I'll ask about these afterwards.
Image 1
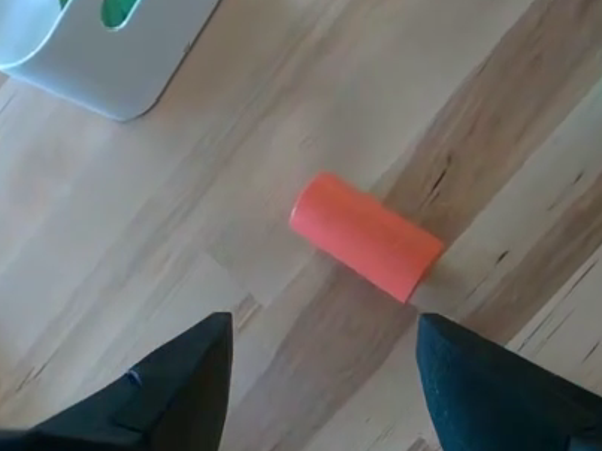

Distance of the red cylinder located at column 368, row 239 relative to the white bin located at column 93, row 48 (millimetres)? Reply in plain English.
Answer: They're about 144 millimetres apart.
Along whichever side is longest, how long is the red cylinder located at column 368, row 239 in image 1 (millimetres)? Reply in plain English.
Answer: Around 61 millimetres, longest side.
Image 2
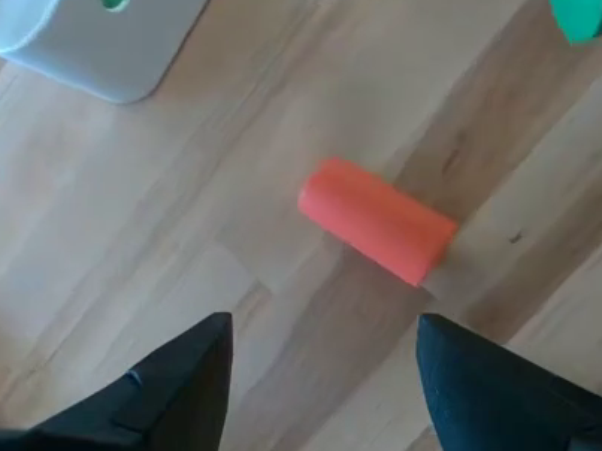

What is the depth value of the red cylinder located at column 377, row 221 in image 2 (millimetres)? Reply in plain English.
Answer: Roughly 193 millimetres from the viewpoint.
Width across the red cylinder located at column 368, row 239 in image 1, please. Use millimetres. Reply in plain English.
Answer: I'd put it at 29 millimetres.
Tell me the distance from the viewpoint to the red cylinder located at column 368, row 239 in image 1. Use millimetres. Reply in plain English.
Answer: The depth is 198 millimetres.
